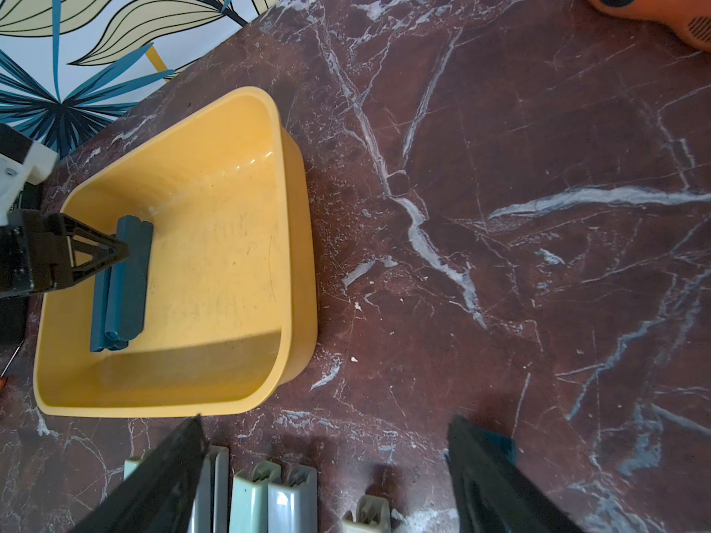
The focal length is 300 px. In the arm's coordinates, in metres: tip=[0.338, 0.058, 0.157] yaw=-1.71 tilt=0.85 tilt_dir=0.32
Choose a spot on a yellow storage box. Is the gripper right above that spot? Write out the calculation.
Yellow storage box: at (212, 180)
Where the gripper would land: (413, 389)
Gap right in the picture ≈ -0.215 m
Gap up in the picture ≈ 0.208 m
Picture right, in the arm's axes = (cos(yaw), sin(yaw)) = (cos(-1.71), sin(-1.71)) = (-0.139, -0.990)
Picture up, in the arm's axes = (-sin(yaw), cos(yaw)) = (0.990, -0.139)
Move = gap right · picture right + gap up · picture up = -0.215 · (-0.139, -0.990) + 0.208 · (0.990, -0.139) = (0.236, 0.184) m
Target = tip + move = (0.338, 0.058) + (0.236, 0.184) = (0.574, 0.242) m
Distance to move = √(0.236² + 0.184²) = 0.299 m
Lined up (within 0.02 m)? 0.299 ≥ 0.02, so no
